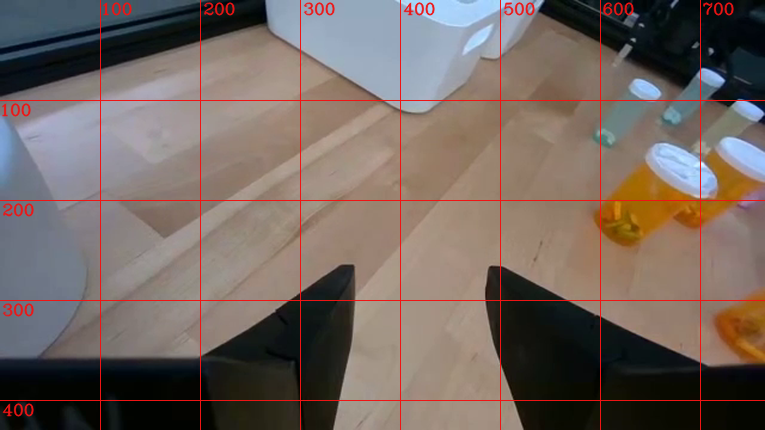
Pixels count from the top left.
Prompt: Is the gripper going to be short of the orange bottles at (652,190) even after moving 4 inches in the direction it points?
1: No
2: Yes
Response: 2

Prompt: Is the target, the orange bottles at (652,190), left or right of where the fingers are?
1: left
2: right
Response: 2

